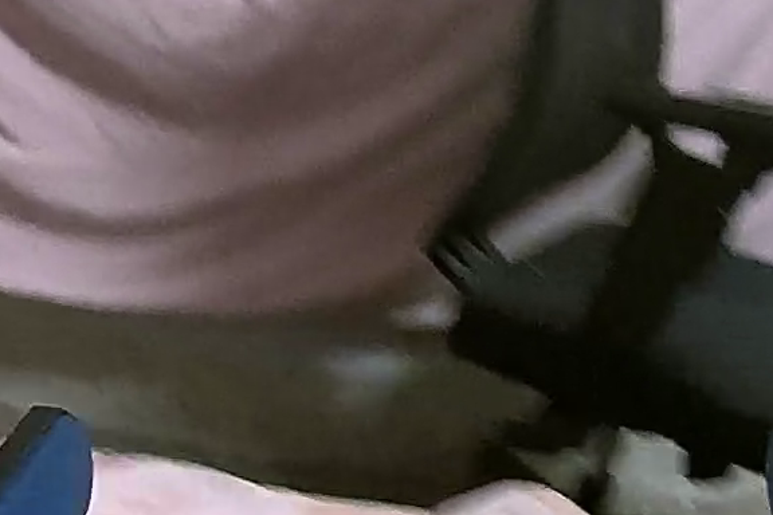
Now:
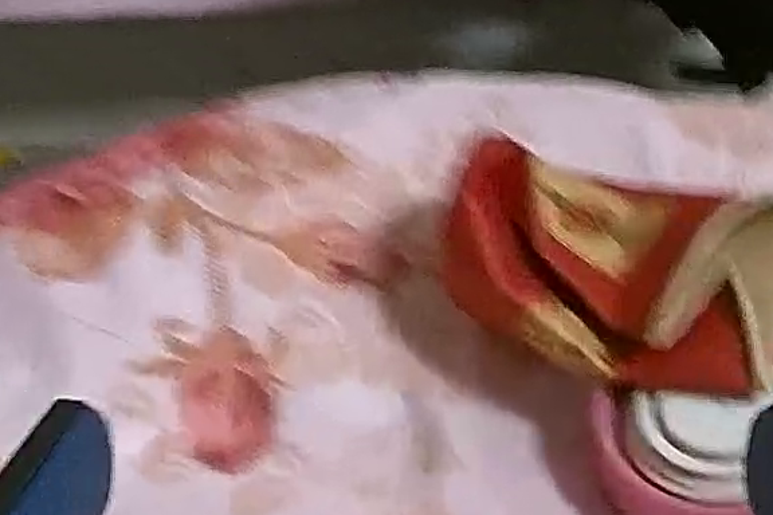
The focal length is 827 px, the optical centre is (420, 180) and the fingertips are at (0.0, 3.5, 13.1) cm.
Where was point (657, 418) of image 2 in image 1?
out of view
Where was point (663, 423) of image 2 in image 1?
out of view
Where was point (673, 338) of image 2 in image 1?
out of view
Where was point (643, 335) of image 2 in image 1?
out of view
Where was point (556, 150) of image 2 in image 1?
out of view
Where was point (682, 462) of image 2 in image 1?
out of view
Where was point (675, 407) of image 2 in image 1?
out of view
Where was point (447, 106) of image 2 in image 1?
[125, 491]
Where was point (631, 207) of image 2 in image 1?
out of view
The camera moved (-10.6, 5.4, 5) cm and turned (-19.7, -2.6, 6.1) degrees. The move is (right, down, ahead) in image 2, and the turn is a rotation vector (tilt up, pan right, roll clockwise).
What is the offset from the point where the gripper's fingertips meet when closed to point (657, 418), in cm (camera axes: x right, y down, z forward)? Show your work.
In image 1: out of view, so can't triangulate
Depth ~ 17.4 cm
Right of the camera ~ 5.3 cm
Down from the camera ~ 5.3 cm
From the fingertips = (right, down, depth) - fingertips = (5.3, 5.3, 17.4) - (0.0, 3.5, 13.1) = (5.3, 1.8, 4.3) cm
Is that point where the fingertips would close? no
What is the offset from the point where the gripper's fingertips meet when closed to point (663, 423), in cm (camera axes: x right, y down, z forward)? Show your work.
In image 1: out of view, so can't triangulate
Depth ~ 17.2 cm
Right of the camera ~ 5.4 cm
Down from the camera ~ 5.4 cm
From the fingertips = (right, down, depth) - fingertips = (5.4, 5.4, 17.2) - (0.0, 3.5, 13.1) = (5.4, 1.9, 4.1) cm
Is that point where the fingertips would close? no
